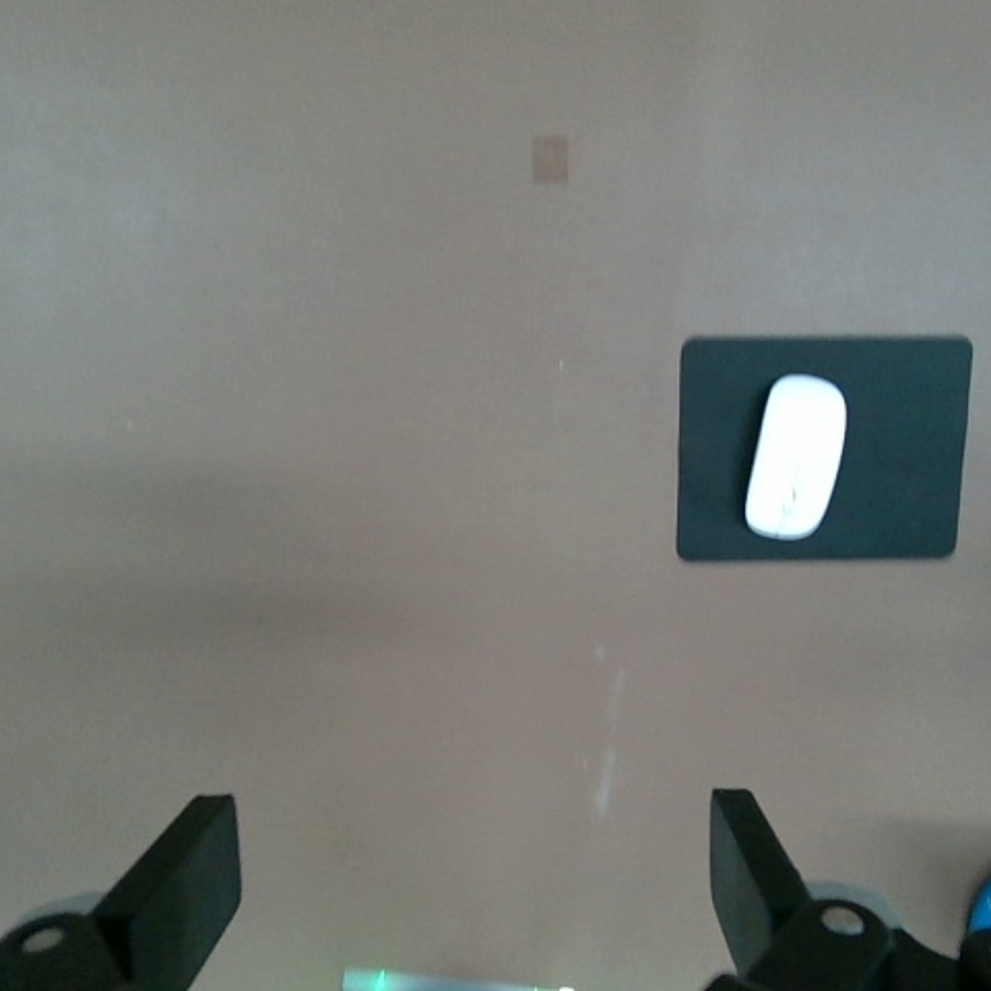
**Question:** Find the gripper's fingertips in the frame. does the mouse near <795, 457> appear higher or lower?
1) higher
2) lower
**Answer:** 1

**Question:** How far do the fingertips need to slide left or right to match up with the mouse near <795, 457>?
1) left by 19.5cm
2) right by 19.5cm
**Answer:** 2

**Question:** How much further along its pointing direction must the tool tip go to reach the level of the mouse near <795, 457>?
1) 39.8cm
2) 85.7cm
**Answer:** 1

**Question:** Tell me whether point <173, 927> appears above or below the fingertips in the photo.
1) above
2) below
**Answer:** 2

